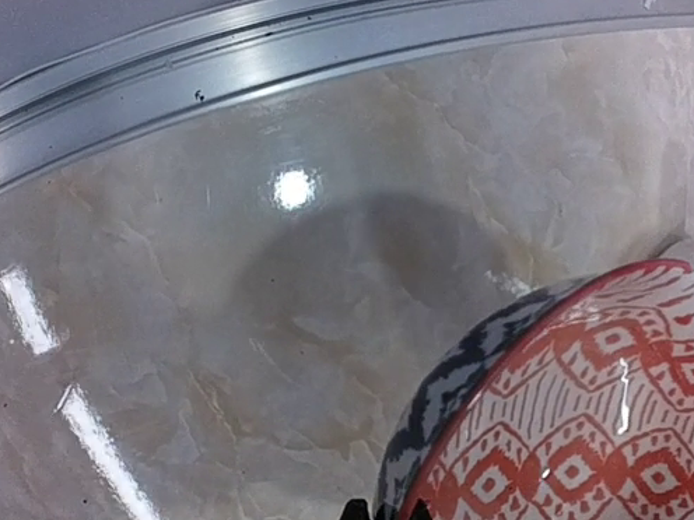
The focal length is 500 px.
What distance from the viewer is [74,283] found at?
13.6 centimetres

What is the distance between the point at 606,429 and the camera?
0.128m

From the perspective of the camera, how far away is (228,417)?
160mm

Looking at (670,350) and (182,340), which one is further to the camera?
(182,340)

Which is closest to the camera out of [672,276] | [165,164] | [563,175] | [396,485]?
[396,485]

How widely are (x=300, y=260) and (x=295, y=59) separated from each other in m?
0.067

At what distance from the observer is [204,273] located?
0.488ft

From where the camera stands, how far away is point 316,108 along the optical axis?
150mm

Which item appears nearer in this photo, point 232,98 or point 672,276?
point 672,276

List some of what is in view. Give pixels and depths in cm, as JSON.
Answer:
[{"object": "blue-patterned bowl", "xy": [586, 453], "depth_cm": 12.8}]

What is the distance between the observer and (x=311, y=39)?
0.509 ft

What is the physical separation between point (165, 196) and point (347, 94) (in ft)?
0.212

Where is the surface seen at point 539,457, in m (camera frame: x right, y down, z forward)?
(0.054, 0.056, 0.126)

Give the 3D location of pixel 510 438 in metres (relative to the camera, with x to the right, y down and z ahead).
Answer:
(0.044, 0.049, 0.124)

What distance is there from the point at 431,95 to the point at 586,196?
8.4 cm

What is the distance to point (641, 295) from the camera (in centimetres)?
11.9

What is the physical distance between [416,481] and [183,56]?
139mm

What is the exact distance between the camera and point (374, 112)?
0.156 metres
